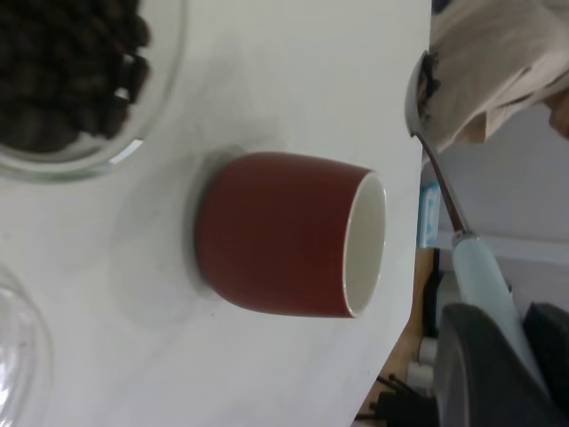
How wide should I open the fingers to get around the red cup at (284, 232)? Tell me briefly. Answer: The real-world width of the red cup at (284, 232) is close to 11.5 centimetres.
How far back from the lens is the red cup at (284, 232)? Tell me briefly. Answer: The red cup at (284, 232) sits 27.0 centimetres from the camera.
